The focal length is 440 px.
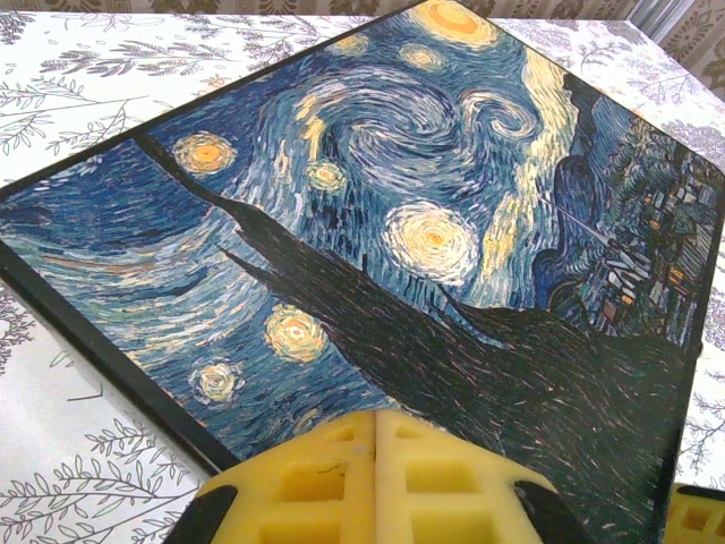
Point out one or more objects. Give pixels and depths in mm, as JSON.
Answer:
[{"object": "painted lid", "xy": [374, 204], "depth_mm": 139}]

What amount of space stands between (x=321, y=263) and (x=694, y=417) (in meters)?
0.24

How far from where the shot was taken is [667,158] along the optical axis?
0.655 ft

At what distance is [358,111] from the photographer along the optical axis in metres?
0.16

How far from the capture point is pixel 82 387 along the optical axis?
6.52 inches

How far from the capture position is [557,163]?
17.4 centimetres

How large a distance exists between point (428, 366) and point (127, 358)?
0.07 m

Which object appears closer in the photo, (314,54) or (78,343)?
(78,343)

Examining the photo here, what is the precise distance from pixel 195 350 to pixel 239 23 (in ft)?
0.99

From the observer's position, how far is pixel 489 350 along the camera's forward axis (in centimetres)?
11.8

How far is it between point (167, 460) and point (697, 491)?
200 mm

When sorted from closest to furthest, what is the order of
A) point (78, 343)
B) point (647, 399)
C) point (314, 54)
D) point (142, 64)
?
point (78, 343), point (647, 399), point (314, 54), point (142, 64)

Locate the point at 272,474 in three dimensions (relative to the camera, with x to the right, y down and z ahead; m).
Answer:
(-0.015, 0.031, 0.069)

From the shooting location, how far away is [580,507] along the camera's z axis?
0.10 m

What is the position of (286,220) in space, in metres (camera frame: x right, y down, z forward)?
(-0.023, -0.015, 0.129)

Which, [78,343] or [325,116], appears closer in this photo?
[78,343]

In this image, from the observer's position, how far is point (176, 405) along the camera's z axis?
3.81 inches

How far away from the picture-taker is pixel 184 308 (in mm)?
108
